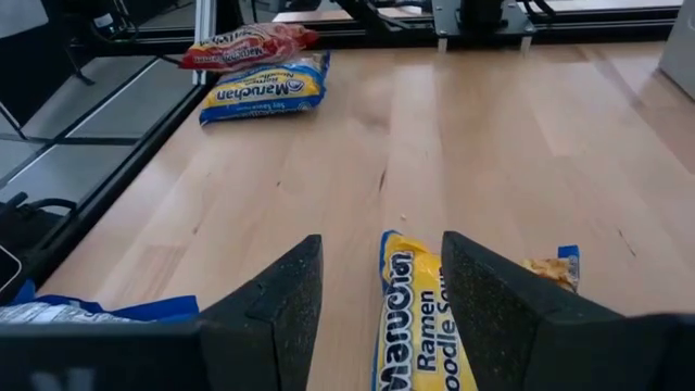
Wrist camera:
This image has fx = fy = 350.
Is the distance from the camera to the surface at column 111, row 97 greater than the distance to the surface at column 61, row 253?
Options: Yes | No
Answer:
Yes
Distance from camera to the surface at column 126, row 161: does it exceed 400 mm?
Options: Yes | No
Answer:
No
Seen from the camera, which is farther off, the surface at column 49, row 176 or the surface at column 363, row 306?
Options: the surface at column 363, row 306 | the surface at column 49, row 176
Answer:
the surface at column 49, row 176
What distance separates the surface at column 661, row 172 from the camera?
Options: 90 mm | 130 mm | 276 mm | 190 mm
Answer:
276 mm
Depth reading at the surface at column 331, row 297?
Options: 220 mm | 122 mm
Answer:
220 mm
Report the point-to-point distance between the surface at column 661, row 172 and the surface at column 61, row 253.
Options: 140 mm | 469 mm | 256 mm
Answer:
469 mm
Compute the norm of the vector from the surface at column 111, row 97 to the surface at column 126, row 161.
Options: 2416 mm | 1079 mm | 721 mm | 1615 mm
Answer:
2416 mm
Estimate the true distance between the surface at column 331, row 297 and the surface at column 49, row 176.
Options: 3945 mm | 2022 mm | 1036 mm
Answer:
2022 mm
